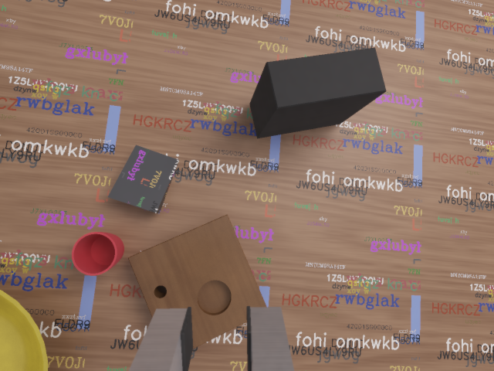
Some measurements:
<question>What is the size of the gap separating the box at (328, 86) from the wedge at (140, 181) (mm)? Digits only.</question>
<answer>81</answer>
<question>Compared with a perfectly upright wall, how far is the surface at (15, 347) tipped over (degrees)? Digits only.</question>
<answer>88</answer>
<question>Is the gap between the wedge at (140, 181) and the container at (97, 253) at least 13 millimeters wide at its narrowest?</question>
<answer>Yes.</answer>
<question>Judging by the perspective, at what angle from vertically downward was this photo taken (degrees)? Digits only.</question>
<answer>11</answer>
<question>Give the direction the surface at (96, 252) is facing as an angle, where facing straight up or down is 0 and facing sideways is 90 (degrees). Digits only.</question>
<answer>0</answer>
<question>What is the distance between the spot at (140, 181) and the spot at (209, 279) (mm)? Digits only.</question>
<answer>109</answer>
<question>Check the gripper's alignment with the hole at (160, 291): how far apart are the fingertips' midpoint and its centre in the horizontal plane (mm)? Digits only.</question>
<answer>46</answer>
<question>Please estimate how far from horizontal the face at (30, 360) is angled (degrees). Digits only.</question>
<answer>37</answer>
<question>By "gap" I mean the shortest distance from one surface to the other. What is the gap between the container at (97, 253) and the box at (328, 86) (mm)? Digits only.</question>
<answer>161</answer>
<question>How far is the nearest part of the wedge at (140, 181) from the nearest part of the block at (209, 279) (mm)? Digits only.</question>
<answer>26</answer>
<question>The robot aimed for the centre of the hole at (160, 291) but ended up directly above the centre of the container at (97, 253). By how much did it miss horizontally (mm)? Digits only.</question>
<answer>62</answer>
